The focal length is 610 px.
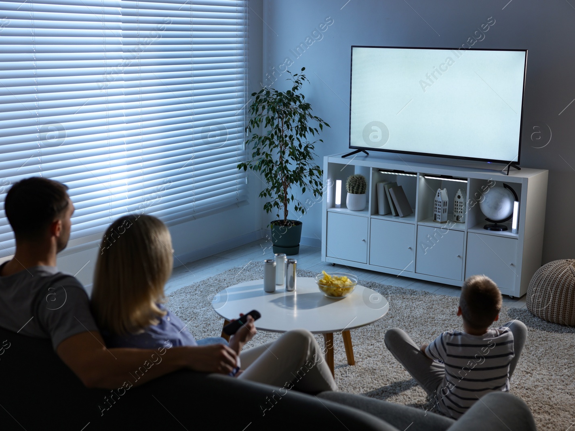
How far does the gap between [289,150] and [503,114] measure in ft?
5.31

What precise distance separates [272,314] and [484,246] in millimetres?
1864

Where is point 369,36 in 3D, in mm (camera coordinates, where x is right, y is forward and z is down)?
(634, 4652, -1379)

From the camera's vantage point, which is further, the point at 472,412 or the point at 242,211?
the point at 242,211

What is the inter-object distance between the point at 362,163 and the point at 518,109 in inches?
44.1

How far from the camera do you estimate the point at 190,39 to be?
4545mm

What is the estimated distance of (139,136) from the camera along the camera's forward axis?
4225mm

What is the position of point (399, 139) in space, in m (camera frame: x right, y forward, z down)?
(0.80, 4.35, -0.55)

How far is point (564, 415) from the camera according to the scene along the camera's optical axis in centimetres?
250

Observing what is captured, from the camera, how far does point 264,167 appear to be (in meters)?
4.97

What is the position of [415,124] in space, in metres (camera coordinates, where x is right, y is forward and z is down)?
(0.90, 4.25, -0.64)

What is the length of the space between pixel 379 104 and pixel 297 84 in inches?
34.8

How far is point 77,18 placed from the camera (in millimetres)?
3675

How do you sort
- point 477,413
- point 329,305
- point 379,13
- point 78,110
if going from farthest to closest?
point 379,13
point 78,110
point 329,305
point 477,413

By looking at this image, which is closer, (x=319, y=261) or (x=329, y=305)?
(x=329, y=305)

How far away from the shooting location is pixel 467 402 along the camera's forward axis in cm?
217

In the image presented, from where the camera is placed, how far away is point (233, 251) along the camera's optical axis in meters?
5.07

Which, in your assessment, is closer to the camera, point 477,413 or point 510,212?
point 477,413

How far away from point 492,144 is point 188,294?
7.33 ft

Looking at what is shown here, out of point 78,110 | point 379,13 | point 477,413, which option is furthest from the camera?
point 379,13

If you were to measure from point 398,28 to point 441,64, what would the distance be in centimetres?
61

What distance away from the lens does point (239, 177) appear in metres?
5.16

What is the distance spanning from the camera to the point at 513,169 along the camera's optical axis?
3989 mm
